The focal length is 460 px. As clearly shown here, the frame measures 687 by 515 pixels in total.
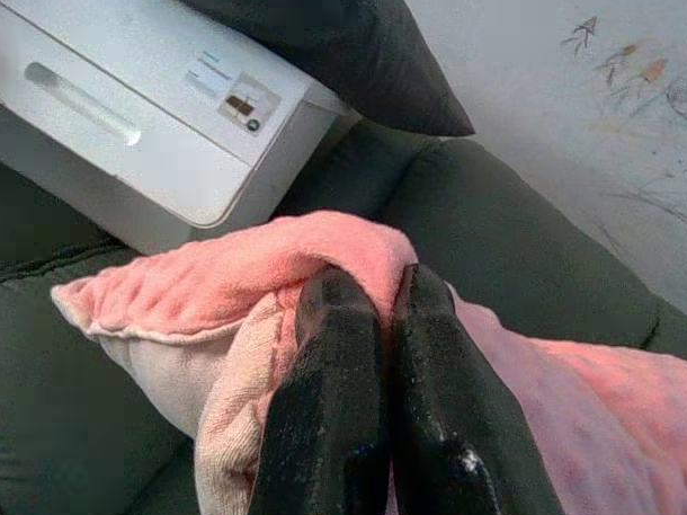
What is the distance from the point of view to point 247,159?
0.46m

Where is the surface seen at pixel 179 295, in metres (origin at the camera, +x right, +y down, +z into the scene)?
(-0.054, 0.013, 0.150)

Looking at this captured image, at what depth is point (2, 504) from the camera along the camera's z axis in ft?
1.14

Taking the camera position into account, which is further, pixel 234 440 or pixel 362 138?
pixel 362 138

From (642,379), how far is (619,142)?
1.00 meters

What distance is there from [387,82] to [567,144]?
61.2 cm

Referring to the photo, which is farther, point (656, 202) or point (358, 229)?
point (656, 202)

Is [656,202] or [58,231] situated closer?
[58,231]

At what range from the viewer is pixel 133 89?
1.483ft

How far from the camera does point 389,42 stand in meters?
0.53

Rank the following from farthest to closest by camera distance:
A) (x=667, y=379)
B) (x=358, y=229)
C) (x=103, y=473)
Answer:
(x=103, y=473) → (x=667, y=379) → (x=358, y=229)

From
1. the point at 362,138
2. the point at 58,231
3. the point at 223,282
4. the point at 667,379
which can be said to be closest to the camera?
the point at 223,282

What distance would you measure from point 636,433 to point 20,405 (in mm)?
430

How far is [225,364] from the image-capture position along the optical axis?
0.345 ft

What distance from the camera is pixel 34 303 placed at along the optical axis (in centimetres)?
42.5

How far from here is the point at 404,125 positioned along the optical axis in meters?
0.74

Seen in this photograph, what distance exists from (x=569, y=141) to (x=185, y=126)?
0.87 m

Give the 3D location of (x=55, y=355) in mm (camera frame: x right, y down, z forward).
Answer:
(-259, 88, 409)

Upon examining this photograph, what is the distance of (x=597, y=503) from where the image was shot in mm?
105

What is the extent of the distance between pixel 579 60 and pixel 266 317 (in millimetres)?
1098

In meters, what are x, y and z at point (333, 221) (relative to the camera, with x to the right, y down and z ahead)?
(-0.002, -0.009, 0.115)

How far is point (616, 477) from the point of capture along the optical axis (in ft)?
0.38

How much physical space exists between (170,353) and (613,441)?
13.5 cm
